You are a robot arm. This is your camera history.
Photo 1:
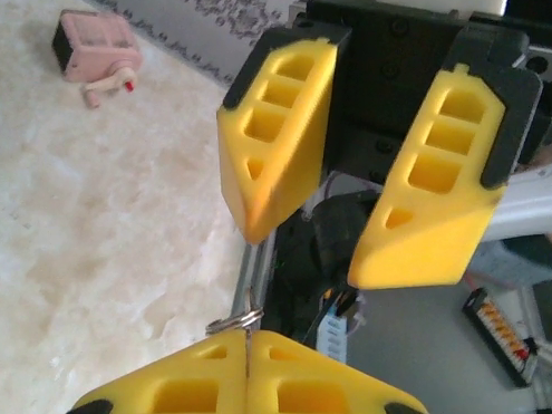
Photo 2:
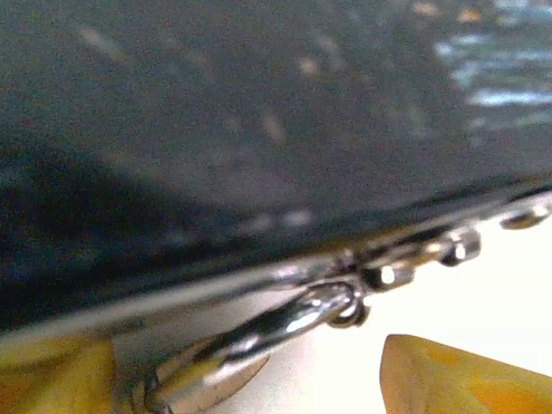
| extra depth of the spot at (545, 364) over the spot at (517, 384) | 11 cm |
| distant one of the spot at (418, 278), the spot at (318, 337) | the spot at (418, 278) |
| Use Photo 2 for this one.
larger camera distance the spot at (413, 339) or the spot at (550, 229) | the spot at (550, 229) |
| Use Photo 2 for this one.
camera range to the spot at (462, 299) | 17 cm |
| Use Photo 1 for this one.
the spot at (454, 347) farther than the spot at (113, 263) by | 25 cm |
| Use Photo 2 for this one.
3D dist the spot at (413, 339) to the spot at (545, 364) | 13 cm |
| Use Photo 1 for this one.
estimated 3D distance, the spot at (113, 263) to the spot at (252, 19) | 40 cm |
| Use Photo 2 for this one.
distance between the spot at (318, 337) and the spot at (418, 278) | 5 cm |
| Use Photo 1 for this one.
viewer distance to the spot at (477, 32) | 13 cm |
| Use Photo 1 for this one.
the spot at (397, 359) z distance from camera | 58 cm |
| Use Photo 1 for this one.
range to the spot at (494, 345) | 72 cm |
